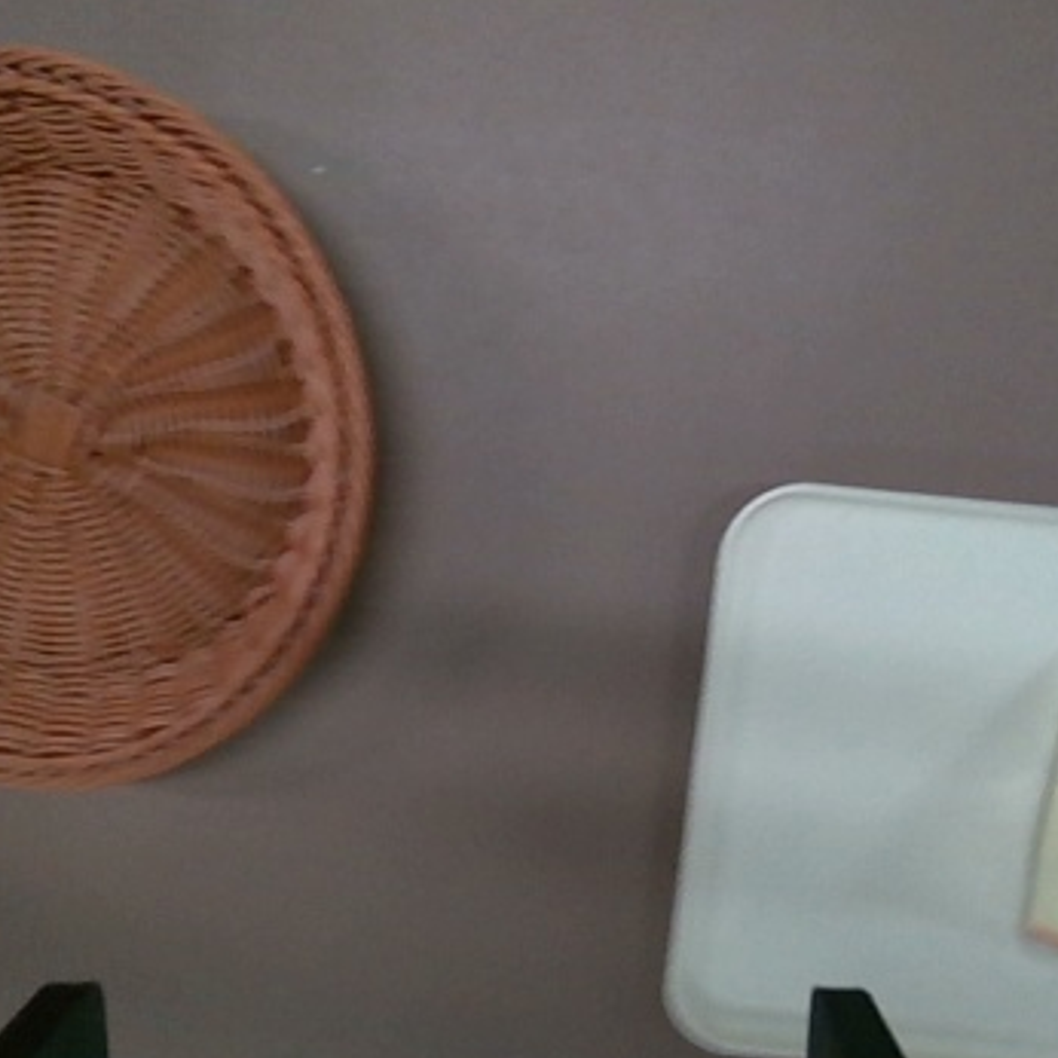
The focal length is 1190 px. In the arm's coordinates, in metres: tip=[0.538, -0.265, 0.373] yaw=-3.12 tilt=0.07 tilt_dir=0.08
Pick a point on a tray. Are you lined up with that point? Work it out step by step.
Tray: at (897, 634)
Going straight down, the gripper lands at: (583, 595)
Gap right in the picture ≈ 0.137 m
Gap up in the picture ≈ -0.018 m
Picture right, in the arm's axes = (cos(yaw), sin(yaw)) = (cos(-3.12), sin(-3.12)) = (-1.000, -0.022)
Picture up, in the arm's axes = (-sin(yaw), cos(yaw)) = (0.022, -1.000)
Move = gap right × picture right + gap up × picture up = 0.137 × (-1.000, -0.022) + (-0.018) × (0.022, -1.000) = (-0.137, 0.015) m
Goal = tip + move = (0.538, -0.265) + (-0.137, 0.015) = (0.401, -0.250) m
Length of the move = √((-0.137)² + 0.015²) = 0.138 m
Lined up (within 0.02 m)? 0.138 ≥ 0.02, so no
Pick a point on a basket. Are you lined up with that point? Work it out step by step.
Basket: at (19, 405)
Going straight down, the gripper lands at: (583, 595)
Gap right in the picture ≈ -0.242 m
Gap up in the picture ≈ 0.085 m
Picture right, in the arm's axes = (cos(yaw), sin(yaw)) = (cos(-3.12), sin(-3.12)) = (-1.000, -0.022)
Picture up, in the arm's axes = (-sin(yaw), cos(yaw)) = (0.022, -1.000)
Move = gap right × picture right + gap up × picture up = -0.242 × (-1.000, -0.022) + 0.085 × (0.022, -1.000) = (0.244, -0.080) m
Goal = tip + move = (0.538, -0.265) + (0.244, -0.080) = (0.782, -0.345) m
Length of the move = √(0.244² + (-0.080)²) = 0.257 m
Lined up (within 0.02 m)? 0.257 ≥ 0.02, so no
